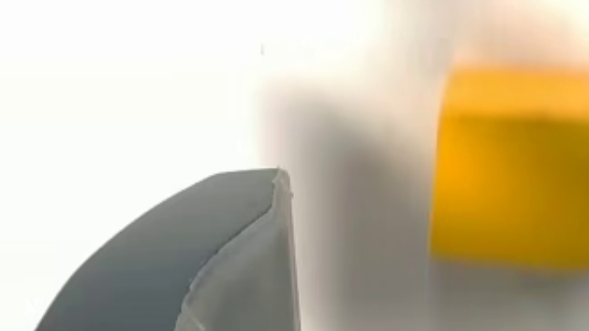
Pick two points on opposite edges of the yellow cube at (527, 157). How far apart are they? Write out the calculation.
Real size ≈ 5.3 cm
Endpoints: (518, 264), (536, 69)
Size in pixels = √((536 - 518)² + (264 - 69)²) = 196 px
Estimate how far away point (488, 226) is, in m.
0.176
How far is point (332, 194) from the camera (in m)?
0.226
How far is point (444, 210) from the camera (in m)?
0.177
